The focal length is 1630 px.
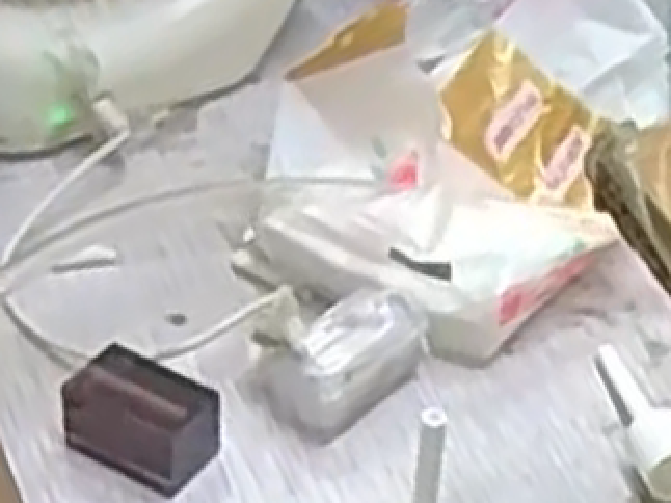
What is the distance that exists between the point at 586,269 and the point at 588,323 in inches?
0.71

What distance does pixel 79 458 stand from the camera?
46.0 centimetres

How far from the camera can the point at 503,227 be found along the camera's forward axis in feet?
1.639

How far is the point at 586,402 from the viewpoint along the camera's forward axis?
49.0 centimetres

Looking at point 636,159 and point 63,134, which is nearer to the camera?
point 636,159

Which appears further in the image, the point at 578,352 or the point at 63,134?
the point at 63,134

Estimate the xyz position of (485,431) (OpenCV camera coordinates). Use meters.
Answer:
(0.044, 0.053, 0.479)

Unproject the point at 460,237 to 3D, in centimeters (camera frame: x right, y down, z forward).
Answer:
(3.7, -0.4, 48.8)

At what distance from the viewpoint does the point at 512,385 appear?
49.8cm

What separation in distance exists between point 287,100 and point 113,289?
87 millimetres

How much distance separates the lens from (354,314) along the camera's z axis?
0.478 meters

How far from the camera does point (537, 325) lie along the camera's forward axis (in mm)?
513

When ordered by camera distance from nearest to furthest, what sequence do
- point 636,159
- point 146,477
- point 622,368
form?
point 636,159 < point 146,477 < point 622,368

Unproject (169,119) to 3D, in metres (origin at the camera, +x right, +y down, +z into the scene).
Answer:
(-0.059, -0.047, 0.587)

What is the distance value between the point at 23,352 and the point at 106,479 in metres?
0.059

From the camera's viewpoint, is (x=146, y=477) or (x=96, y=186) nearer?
(x=146, y=477)

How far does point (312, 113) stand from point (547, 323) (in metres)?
0.106

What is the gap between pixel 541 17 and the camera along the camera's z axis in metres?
0.538

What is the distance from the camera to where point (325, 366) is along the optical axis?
0.461m

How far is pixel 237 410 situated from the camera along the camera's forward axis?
48.1 cm

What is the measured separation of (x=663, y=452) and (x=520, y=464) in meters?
0.044

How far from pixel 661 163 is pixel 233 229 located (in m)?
0.225

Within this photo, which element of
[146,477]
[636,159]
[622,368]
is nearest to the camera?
[636,159]
